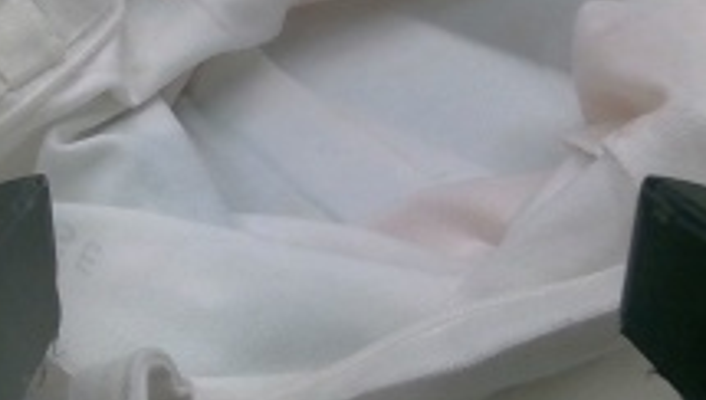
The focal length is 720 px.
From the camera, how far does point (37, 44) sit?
0.213 meters

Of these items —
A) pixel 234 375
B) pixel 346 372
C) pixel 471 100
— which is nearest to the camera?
pixel 346 372

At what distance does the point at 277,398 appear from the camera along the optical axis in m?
0.122

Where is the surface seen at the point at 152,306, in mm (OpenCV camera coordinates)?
(-50, 27, 176)

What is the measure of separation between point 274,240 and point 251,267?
0.043 feet

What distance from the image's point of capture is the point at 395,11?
313 mm

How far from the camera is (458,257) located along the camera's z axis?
199 mm

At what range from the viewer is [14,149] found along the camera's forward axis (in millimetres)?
208

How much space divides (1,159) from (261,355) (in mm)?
104

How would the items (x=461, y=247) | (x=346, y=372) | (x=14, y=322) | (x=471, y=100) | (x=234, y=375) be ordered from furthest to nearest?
(x=471, y=100) → (x=461, y=247) → (x=234, y=375) → (x=346, y=372) → (x=14, y=322)

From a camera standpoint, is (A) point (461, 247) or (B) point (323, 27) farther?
(B) point (323, 27)

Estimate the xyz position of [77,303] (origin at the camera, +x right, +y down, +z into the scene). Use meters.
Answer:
(-0.071, 0.027, 0.178)

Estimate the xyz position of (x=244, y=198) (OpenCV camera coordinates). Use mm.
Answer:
(-36, -1, 233)

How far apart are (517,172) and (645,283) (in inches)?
5.85

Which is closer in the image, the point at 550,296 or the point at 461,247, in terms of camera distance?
the point at 550,296

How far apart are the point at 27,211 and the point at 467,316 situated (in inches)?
3.49

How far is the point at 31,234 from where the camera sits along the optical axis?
0.284 feet

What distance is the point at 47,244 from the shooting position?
92 mm

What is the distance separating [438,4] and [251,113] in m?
0.104

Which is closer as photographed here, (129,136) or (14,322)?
(14,322)

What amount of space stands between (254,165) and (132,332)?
8.6cm

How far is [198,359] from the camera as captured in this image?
0.171 meters

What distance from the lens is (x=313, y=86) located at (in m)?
0.277
